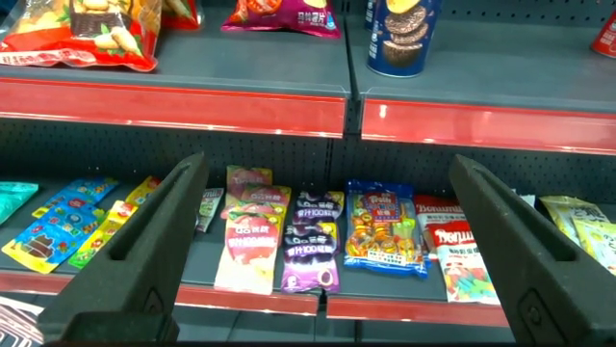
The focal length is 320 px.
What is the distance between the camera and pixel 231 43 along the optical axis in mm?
406

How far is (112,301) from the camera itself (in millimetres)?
66

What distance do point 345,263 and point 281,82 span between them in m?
0.410

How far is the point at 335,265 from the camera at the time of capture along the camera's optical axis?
619 mm

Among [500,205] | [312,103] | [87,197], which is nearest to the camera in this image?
[500,205]

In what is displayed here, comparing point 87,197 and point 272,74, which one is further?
point 87,197

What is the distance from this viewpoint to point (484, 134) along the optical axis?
1.013 feet

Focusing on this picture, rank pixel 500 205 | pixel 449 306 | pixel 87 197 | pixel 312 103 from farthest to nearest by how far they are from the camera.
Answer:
pixel 87 197 → pixel 449 306 → pixel 312 103 → pixel 500 205

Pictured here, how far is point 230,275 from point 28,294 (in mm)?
456

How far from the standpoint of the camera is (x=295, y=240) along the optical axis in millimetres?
661

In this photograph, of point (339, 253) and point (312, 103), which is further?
point (339, 253)

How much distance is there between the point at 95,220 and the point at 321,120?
0.665m

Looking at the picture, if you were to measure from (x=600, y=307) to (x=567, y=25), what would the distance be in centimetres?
66.5

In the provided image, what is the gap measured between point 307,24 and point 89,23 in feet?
0.854

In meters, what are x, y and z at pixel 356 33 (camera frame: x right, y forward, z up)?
(0.067, 0.453, 0.213)

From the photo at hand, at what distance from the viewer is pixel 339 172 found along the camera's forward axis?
0.766 metres

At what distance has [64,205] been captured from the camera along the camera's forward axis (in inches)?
28.75

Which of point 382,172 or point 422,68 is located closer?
point 422,68

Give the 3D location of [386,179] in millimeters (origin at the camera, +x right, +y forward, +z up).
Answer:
(189, 778, -1)

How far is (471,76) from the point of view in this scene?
34.4 centimetres

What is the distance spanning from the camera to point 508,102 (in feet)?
0.983

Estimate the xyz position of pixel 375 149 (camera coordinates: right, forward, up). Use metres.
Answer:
(0.150, 0.717, 0.068)

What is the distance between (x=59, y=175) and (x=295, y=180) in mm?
613
